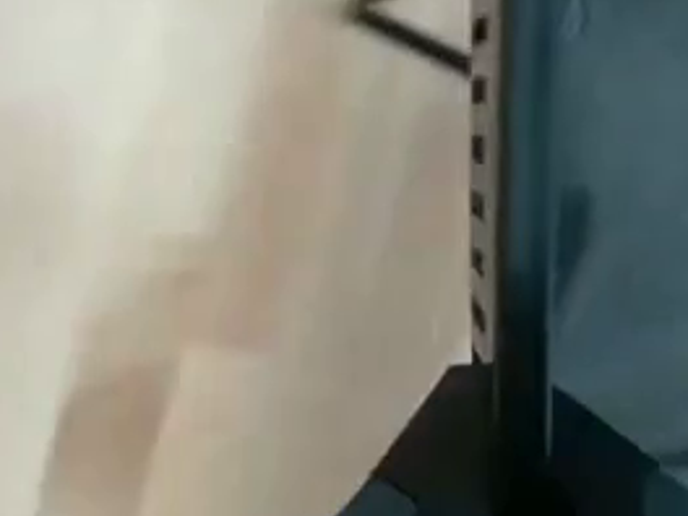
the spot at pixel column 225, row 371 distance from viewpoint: 16.4 inches.
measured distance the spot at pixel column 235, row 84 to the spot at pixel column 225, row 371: 5.5 inches.
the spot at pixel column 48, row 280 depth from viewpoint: 14.6 inches.
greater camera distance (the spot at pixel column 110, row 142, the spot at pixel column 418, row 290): The spot at pixel column 418, row 290.
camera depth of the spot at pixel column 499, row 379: 3.4 inches.
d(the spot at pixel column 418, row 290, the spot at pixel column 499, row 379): 15.3 inches.
